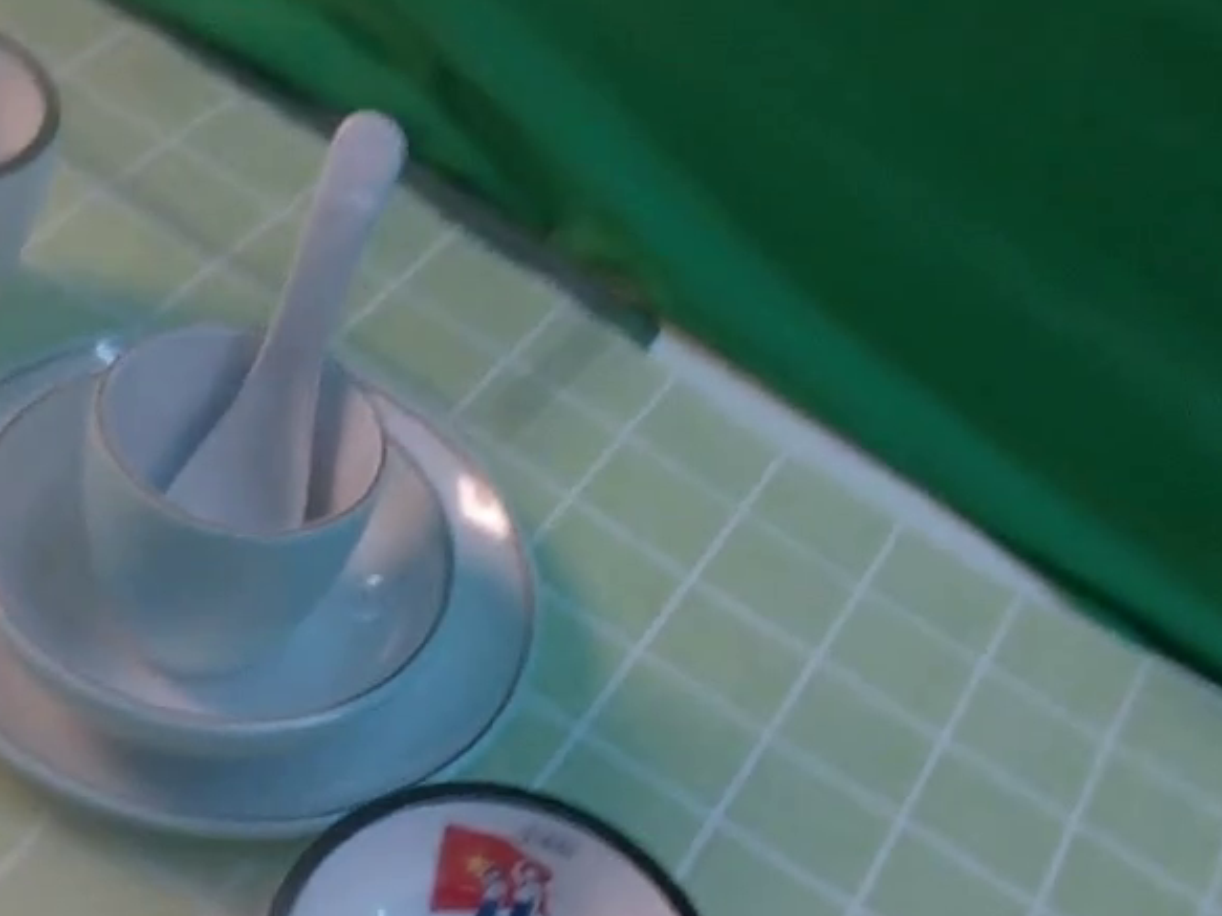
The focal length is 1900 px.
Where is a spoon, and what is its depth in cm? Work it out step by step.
Position in the image: (244, 485)
Edge pixels: (226, 527), (403, 147)
Size in the image = sqrt((403 - 226)**2 + (527 - 147)**2) = 419 px
Real size ~ 10.6 cm
Depth = focal length * real size / size in the image = 1900 * 10.6 / 419 = 48.1 cm
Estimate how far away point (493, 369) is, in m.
0.65
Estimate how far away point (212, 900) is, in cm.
48.4
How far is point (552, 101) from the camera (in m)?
0.69
